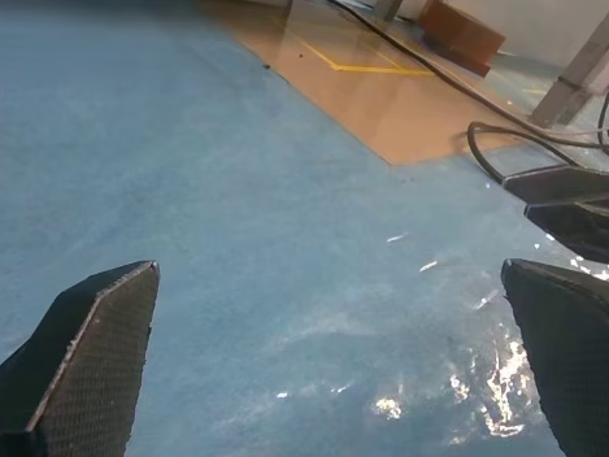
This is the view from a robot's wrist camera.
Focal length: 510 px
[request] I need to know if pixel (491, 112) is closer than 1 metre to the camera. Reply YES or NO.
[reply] YES.
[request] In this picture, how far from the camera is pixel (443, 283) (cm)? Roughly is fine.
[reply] 29 centimetres.
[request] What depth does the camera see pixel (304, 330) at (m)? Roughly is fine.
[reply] 0.21 metres.
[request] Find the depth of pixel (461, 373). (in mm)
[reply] 237 millimetres.
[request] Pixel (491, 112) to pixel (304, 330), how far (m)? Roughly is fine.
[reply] 0.56 metres.
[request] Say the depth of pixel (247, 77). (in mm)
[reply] 422 millimetres.
